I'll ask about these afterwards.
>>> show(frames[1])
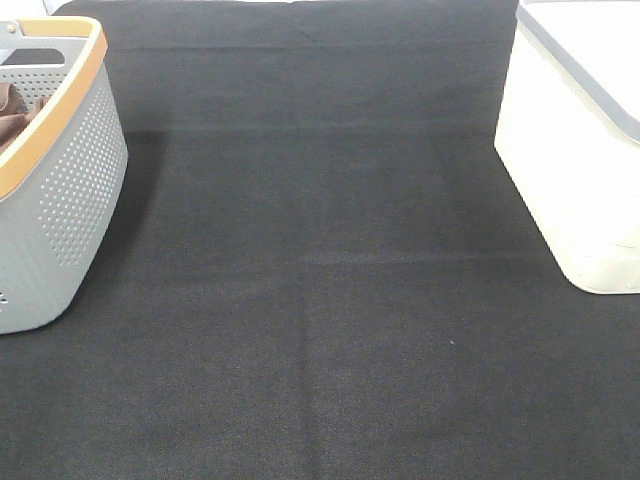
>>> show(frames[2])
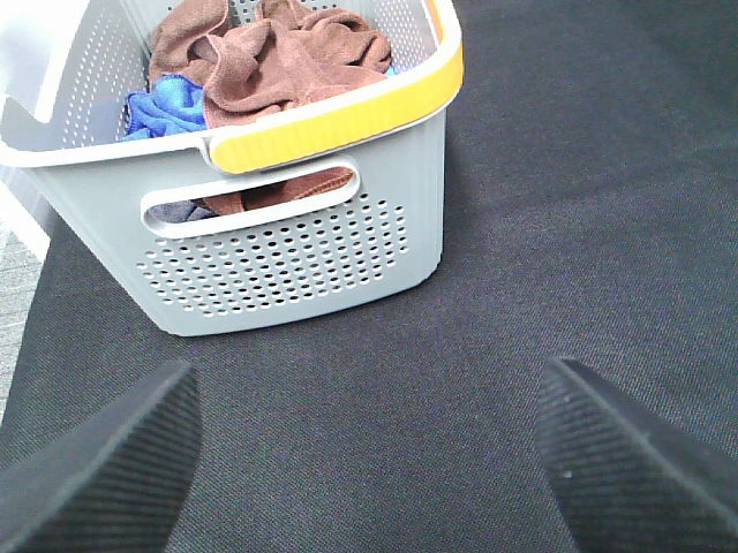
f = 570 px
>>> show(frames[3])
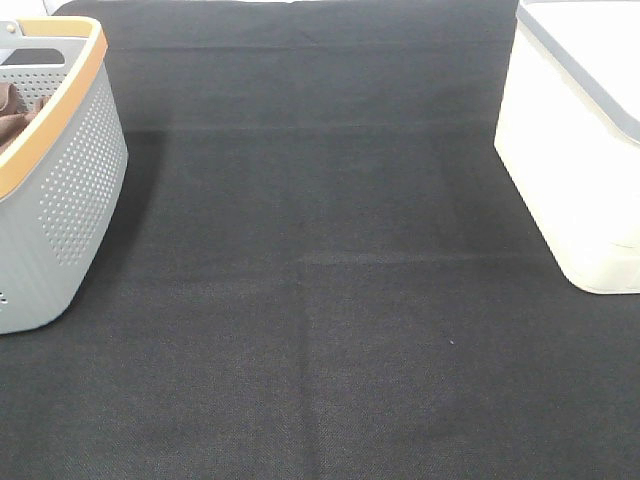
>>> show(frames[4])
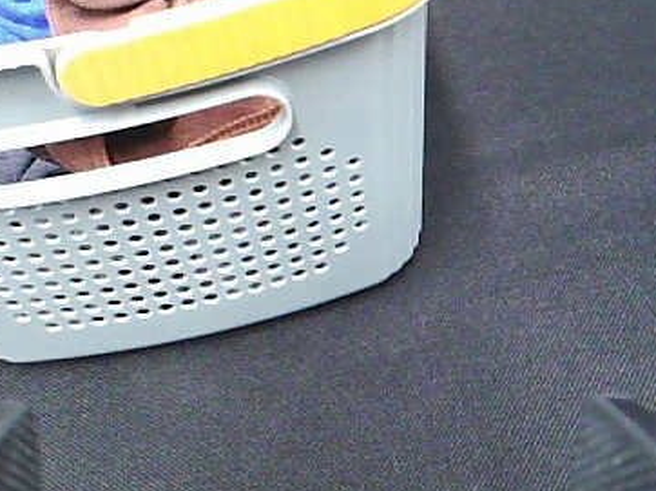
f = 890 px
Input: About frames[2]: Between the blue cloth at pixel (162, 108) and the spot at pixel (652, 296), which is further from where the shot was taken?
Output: The blue cloth at pixel (162, 108)
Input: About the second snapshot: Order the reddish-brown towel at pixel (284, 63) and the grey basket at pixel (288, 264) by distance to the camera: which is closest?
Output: The grey basket
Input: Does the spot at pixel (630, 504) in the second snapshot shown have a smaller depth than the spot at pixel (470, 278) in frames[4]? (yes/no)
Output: Yes
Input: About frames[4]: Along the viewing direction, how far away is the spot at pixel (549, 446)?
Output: 14.9 inches
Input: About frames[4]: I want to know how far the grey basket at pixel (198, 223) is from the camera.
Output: 14.2 inches
